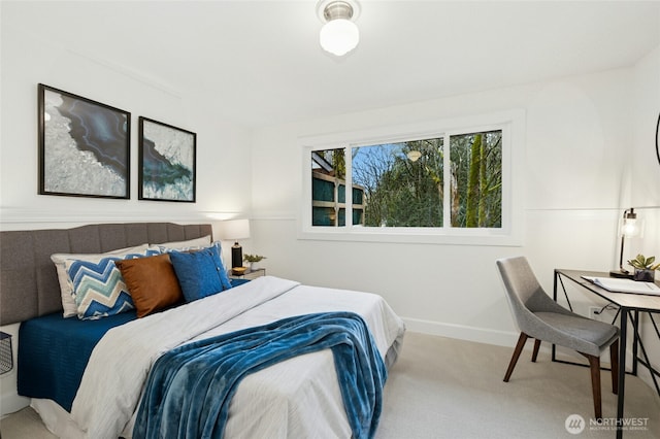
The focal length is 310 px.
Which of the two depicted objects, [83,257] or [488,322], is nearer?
[83,257]

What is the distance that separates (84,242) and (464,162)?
3.38 m

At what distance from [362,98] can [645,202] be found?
2430mm

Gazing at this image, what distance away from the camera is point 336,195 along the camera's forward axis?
379 centimetres

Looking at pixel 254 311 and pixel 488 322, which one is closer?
pixel 254 311

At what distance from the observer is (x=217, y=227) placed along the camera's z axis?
11.5ft

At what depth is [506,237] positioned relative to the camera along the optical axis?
9.26 ft

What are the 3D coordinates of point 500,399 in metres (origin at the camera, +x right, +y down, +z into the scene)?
(1.13, 1.19, 2.01)

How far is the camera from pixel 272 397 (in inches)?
44.7

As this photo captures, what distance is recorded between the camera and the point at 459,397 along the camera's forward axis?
204cm

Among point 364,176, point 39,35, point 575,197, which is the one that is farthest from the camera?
point 364,176

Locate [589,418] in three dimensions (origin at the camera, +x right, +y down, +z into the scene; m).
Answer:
(1.55, 1.19, 1.82)

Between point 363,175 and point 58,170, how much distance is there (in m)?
2.77

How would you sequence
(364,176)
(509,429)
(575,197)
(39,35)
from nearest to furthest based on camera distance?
(509,429), (39,35), (575,197), (364,176)

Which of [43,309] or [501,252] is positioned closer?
[43,309]

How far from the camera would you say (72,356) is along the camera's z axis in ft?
5.31

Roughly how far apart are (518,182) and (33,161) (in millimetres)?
3774

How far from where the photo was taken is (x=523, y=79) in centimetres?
269

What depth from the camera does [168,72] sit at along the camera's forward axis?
2.59 metres

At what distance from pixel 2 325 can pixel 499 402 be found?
3.09m

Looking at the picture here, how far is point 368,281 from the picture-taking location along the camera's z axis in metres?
3.42

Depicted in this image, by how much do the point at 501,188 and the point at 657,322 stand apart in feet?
4.76

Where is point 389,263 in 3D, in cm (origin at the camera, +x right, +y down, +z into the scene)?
(65, 48, 332)
